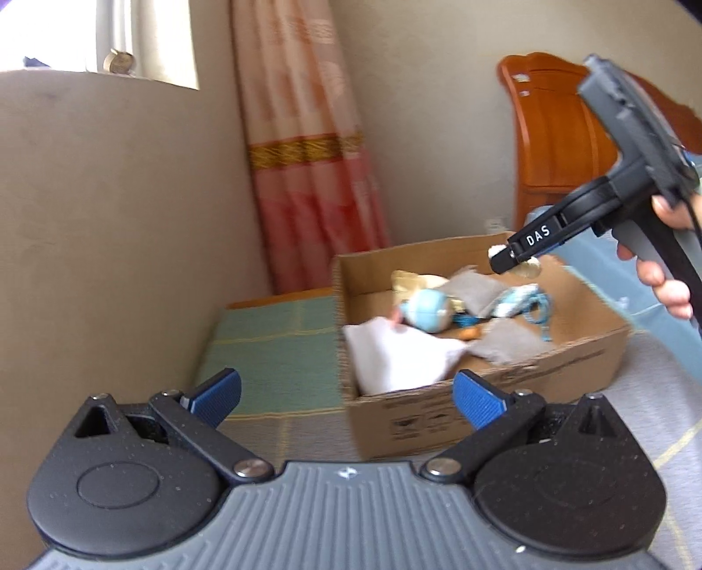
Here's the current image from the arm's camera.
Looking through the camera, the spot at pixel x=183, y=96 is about fifteen inches away.
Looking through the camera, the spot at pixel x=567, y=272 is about twelve inches away.
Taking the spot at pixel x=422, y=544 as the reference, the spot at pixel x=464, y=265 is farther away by sixteen inches.
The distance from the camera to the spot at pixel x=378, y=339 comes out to thirteen inches.
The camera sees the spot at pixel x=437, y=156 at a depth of forty-five inches.
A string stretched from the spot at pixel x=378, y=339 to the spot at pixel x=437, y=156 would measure forty-one inches.
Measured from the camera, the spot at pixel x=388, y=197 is forty-eight inches away.
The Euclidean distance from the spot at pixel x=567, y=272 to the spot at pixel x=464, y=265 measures six inches.
